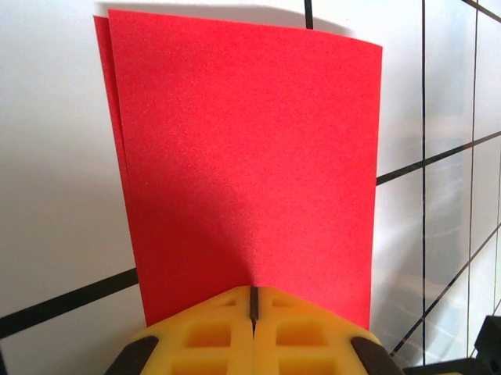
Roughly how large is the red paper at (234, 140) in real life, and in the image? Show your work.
True span ≈ 6.8 cm
Endpoints: (228, 288), (239, 23)
Span in the image = √((239 - 228)² + (288 - 23)²) = 265 px
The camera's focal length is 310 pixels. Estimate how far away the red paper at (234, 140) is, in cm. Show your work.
Depth = focal length · true span / span in the image = 310 · 6.8 / 265 = 8.0 cm
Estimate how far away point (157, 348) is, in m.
0.061
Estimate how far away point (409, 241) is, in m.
0.166
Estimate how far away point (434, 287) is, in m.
0.198
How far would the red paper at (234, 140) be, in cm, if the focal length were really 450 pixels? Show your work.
Depth = focal length · true span / span in the image = 450 · 6.8 / 265 = 11.5 cm
